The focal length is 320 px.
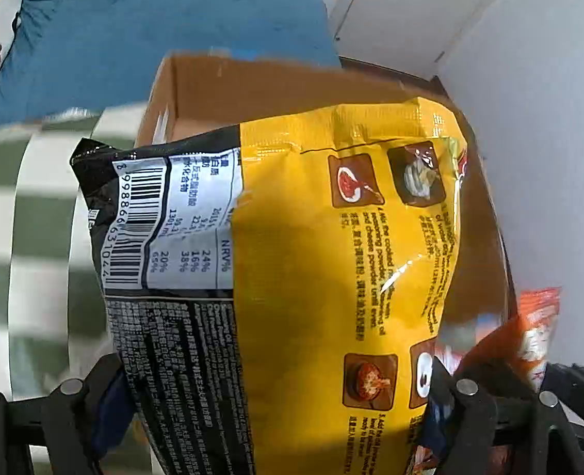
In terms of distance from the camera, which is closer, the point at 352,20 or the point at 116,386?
the point at 116,386

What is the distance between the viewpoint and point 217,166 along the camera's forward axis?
84 mm

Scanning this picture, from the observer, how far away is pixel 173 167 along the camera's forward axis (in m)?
0.084

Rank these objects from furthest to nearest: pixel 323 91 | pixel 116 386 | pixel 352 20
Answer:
pixel 352 20 > pixel 323 91 > pixel 116 386

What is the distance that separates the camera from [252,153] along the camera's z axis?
8.5 centimetres

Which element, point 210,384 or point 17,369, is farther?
point 17,369

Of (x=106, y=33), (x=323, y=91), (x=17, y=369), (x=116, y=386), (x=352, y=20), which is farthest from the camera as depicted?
(x=352, y=20)

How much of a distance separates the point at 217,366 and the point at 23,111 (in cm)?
94.4

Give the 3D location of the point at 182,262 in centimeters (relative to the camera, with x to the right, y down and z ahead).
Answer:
(-2.8, 0.6, 7.8)

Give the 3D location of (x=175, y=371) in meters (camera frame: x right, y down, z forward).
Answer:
(-0.032, 0.038, 0.079)

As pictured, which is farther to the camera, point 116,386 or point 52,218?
point 52,218

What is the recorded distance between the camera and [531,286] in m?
1.364

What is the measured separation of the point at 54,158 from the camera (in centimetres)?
22.9

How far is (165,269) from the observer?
77mm

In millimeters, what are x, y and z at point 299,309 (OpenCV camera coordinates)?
(2, 17, 76)

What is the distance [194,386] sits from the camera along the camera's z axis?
79 mm

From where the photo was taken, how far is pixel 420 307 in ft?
0.252

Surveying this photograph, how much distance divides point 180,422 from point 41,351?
0.214 m

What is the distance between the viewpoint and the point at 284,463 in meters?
0.078

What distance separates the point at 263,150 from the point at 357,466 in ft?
0.321

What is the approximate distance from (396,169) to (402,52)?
6.972 ft

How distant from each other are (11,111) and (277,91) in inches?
32.78

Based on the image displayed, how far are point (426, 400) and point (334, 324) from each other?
3.7cm
